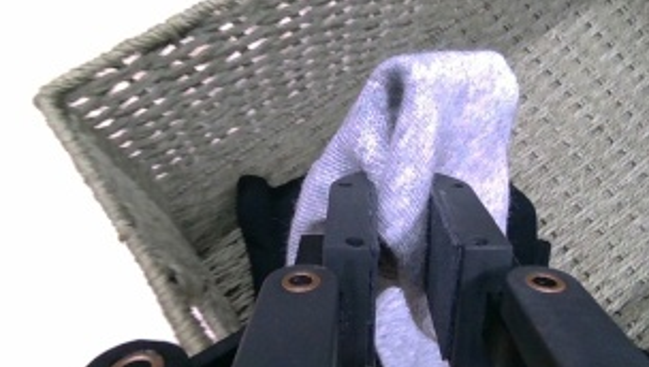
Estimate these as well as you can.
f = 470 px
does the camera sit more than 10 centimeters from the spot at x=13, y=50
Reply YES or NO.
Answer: YES
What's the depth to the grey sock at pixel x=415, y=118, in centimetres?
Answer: About 10.4 centimeters
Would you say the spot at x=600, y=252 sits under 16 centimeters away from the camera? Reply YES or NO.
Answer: NO
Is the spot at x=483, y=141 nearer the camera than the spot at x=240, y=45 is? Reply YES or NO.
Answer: YES
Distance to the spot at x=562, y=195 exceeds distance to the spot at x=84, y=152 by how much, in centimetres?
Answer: About 10.2 centimeters
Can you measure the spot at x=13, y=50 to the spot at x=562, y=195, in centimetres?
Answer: About 37.6 centimeters
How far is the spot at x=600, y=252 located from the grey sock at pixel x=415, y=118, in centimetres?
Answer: About 22.2 centimeters
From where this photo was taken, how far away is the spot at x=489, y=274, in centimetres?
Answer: About 8.1 centimeters
